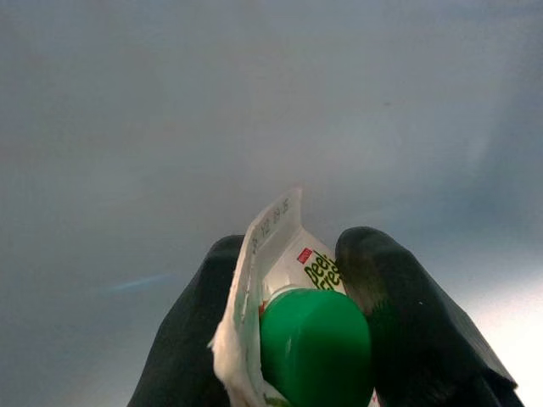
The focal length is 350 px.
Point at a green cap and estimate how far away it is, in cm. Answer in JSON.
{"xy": [316, 352], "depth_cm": 6.5}
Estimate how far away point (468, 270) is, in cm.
20.2
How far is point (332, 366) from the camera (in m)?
0.066
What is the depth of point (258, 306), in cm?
7.5
